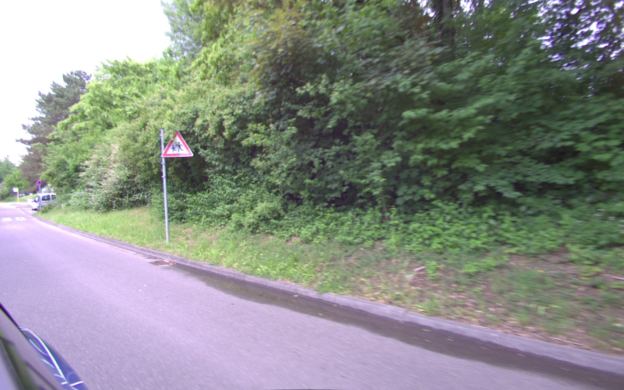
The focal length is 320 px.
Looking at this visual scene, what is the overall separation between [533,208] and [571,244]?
28.0 inches

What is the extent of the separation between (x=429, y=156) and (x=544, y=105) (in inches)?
74.6

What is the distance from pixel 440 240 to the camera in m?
5.07

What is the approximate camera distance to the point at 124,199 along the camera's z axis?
54.3 feet

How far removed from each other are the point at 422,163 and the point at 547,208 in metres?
1.91

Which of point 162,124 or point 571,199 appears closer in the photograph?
point 571,199

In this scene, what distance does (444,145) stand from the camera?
5.03 meters

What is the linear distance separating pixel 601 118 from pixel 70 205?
25.5m

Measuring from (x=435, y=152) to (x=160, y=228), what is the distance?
29.5 ft

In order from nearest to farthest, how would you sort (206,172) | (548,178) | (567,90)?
(548,178), (567,90), (206,172)

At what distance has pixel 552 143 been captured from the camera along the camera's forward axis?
15.0 feet

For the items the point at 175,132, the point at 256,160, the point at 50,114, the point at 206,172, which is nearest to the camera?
the point at 256,160

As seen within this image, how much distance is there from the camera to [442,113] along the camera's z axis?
4.60m

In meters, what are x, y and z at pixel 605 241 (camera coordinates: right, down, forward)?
(3.74, 0.59, 4.06)

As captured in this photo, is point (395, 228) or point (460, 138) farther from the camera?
point (395, 228)

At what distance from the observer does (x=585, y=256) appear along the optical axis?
394 centimetres

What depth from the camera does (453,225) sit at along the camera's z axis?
16.9 feet

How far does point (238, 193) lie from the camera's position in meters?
8.96

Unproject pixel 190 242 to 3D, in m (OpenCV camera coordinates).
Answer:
(-3.10, 1.27, 8.63)

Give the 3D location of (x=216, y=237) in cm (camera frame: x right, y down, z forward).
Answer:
(-239, 110, 852)

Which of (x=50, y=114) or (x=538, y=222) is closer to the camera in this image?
(x=538, y=222)

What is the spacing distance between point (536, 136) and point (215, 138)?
711cm

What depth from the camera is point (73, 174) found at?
19491 mm
